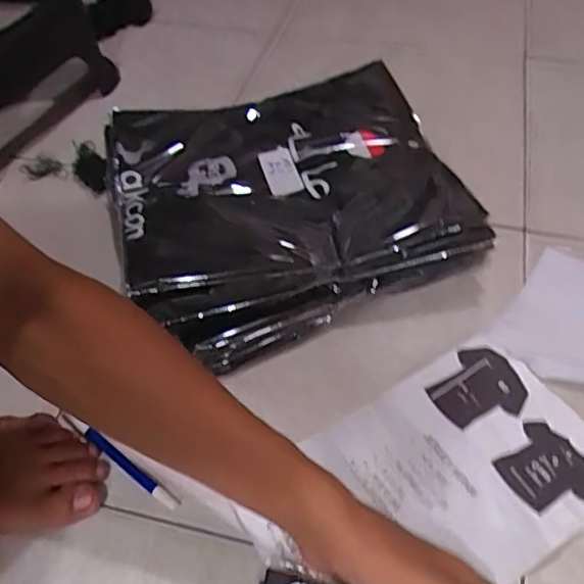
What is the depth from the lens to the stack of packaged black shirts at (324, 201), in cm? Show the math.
Opposite edges: (124, 291), (435, 152)
True size parallel to the image plane ≈ 36.1 cm
Size in pixels = √((435 − 124)² + (291 − 152)²) = 341 px
Focal length ≈ 610 px
Distance from the camera = focal length × true size ÷ size in pixels = 610 × 36.1 ÷ 341 = 64.6 cm
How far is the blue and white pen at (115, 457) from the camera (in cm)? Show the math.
Opposite edges: (62, 412), (176, 507)
True size parallel to the image plane ≈ 12.4 cm
Size in pixels = √((176 − 62)² + (507 − 412)²) = 148 px
Distance from the camera = focal length × true size ÷ size in pixels = 610 × 12.4 ÷ 148 = 51.1 cm
